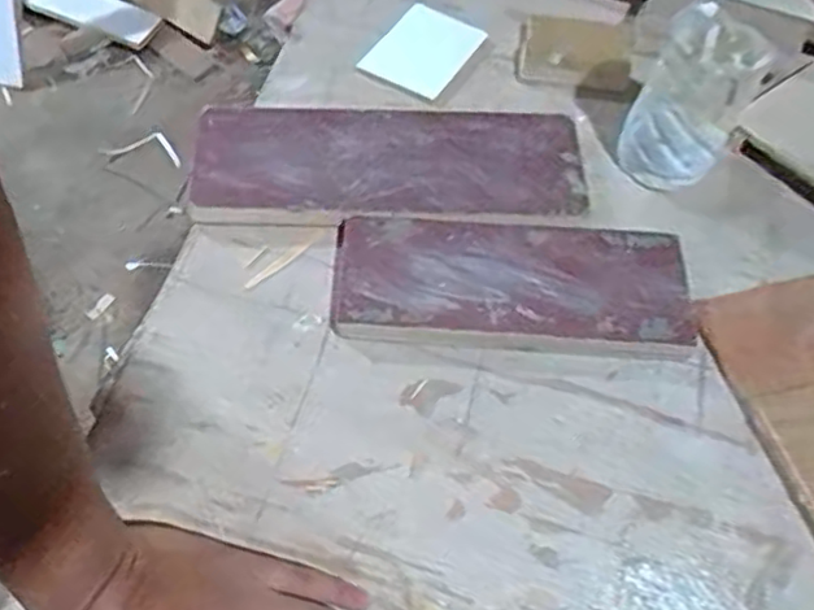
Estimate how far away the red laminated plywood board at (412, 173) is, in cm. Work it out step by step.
Edges: (190, 168), (585, 175)
True size ≈ 28.2 cm
Apparent size = √((585 - 190)² + (175 - 168)²) = 395 px
Focal length ≈ 780 px
Distance from the camera = focal length × true size / apparent size = 780 × 28.2 / 395 = 55.7 cm
